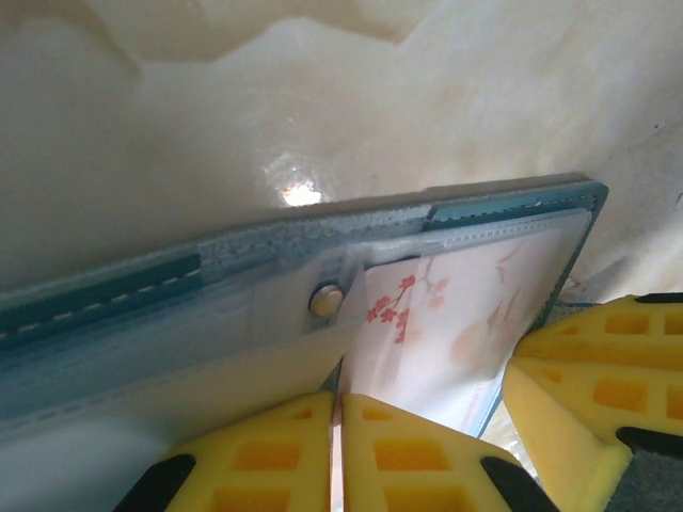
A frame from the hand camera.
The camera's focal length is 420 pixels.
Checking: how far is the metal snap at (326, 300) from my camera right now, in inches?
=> 2.8 inches
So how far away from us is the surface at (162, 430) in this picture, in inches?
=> 2.6 inches
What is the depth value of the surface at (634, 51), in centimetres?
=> 8.4 centimetres
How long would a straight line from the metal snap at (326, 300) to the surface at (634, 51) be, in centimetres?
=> 8.0 centimetres
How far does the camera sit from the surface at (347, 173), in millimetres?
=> 66 millimetres
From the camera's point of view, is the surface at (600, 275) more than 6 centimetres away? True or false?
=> true
